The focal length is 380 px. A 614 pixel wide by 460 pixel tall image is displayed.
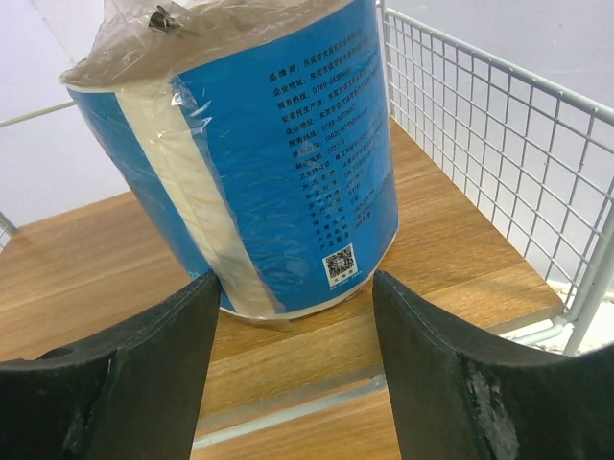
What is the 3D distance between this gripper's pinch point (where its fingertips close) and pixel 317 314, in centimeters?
1.9

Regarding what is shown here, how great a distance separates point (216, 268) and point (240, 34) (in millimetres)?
78

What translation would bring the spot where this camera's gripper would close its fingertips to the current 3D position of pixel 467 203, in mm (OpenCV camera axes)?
(84, -34, 35)

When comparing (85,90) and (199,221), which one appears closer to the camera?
(85,90)

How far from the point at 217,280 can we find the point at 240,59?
8.3 cm

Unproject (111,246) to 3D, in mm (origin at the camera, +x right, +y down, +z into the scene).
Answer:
(-121, 9, 230)

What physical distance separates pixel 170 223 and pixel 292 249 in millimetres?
42

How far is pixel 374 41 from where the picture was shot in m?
0.114

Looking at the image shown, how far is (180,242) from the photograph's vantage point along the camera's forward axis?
13.4 cm

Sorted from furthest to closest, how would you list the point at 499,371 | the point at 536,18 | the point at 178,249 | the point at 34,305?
1. the point at 536,18
2. the point at 34,305
3. the point at 178,249
4. the point at 499,371

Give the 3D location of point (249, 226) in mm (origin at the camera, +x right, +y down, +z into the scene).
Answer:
(-19, -2, 120)

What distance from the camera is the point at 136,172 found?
0.115m

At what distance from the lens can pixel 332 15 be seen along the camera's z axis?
0.312 feet

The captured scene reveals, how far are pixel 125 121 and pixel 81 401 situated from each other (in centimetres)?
7.2

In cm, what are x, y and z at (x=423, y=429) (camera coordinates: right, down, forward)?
(2.6, 4.5, 8.4)

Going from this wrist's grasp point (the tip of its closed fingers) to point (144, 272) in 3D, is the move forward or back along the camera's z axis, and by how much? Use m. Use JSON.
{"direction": "forward", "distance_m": 0.055}

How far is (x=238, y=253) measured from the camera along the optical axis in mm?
128

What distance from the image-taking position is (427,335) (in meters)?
0.082

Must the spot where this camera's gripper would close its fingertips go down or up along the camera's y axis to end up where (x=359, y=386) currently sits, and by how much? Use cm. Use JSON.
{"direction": "down", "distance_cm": 3.7}

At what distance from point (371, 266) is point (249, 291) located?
0.162ft

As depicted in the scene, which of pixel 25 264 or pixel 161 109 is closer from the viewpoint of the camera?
pixel 161 109

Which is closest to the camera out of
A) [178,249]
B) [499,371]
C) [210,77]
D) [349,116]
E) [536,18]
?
[499,371]

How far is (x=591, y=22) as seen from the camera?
0.270 m

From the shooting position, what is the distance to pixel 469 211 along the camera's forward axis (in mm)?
180

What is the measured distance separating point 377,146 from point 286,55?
49 millimetres

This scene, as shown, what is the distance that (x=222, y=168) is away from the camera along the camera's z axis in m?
0.106

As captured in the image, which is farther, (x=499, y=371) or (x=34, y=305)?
(x=34, y=305)
